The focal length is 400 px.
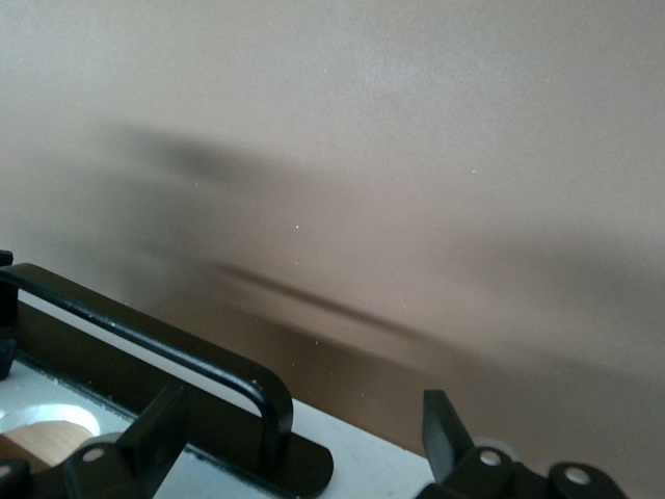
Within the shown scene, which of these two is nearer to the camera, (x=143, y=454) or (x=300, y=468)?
(x=143, y=454)

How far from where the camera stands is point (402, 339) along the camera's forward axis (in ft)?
0.943

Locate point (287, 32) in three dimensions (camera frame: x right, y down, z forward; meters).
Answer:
(-0.033, -0.149, 0.273)

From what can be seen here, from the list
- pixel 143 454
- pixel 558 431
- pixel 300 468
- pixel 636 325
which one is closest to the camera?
pixel 143 454

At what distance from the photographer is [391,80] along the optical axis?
0.256 metres

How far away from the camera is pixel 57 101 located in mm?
362

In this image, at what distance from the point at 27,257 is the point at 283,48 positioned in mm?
354

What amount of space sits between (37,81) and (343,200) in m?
0.315

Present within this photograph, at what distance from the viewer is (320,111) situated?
0.276 m

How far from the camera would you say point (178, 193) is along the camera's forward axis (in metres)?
0.333

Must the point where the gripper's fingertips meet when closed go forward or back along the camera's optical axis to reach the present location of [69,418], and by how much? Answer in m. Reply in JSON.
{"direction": "forward", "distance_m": 0.027}

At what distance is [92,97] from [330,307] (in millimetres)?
275

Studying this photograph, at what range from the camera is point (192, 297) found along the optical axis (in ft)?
1.146

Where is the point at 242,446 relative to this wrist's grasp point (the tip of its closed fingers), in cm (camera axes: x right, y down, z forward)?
(-3.1, 2.9, 1.7)

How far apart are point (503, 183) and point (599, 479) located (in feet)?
0.600

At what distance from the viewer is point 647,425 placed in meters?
0.242

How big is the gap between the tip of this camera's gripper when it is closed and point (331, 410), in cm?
17.0

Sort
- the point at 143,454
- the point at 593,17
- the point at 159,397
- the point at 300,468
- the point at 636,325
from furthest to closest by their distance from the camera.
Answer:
the point at 636,325 > the point at 593,17 > the point at 300,468 > the point at 159,397 > the point at 143,454

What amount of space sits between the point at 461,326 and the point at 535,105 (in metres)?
0.144

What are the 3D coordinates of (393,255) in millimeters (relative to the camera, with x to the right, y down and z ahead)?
(40, 3, 277)

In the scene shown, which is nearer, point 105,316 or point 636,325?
point 105,316

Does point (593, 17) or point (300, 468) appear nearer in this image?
point (300, 468)

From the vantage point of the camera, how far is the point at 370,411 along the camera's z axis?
1.009 feet

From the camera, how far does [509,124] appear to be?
0.777 ft

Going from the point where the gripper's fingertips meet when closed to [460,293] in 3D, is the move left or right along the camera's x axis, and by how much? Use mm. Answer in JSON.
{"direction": "right", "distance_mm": 94}

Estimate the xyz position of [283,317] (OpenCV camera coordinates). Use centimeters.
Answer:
(-4.1, 5.3, 32.0)

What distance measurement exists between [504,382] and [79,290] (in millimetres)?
259
